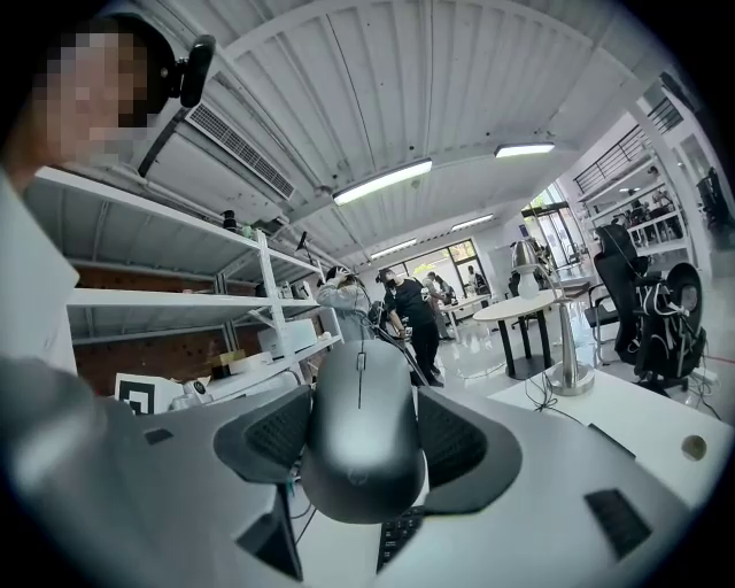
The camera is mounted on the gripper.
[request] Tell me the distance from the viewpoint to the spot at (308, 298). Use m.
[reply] 1.689 m
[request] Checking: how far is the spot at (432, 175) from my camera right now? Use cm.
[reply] 227.9 cm
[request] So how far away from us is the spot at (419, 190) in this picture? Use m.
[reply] 2.603 m
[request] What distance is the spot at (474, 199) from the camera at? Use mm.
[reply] 3223 mm
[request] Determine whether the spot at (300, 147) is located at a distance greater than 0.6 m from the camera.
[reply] yes
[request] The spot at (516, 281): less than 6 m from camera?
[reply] yes
